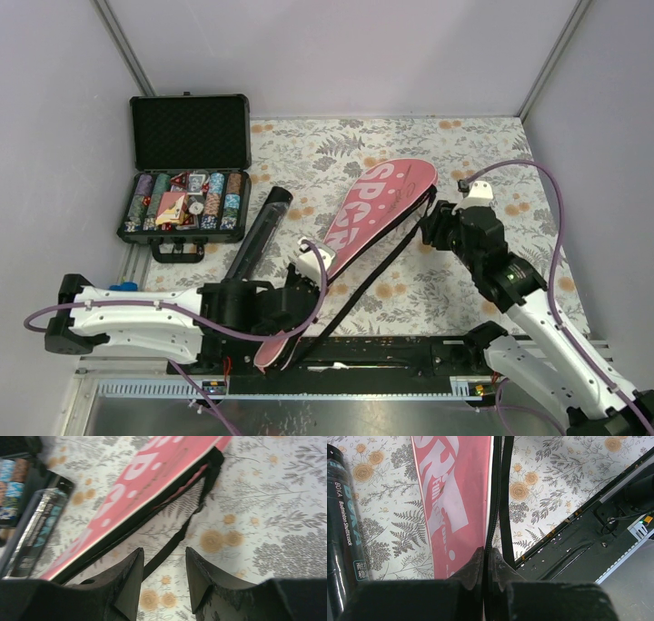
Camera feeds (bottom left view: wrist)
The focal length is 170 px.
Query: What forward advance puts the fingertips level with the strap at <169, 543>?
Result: 5 in ahead.
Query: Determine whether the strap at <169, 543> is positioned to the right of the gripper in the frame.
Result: yes
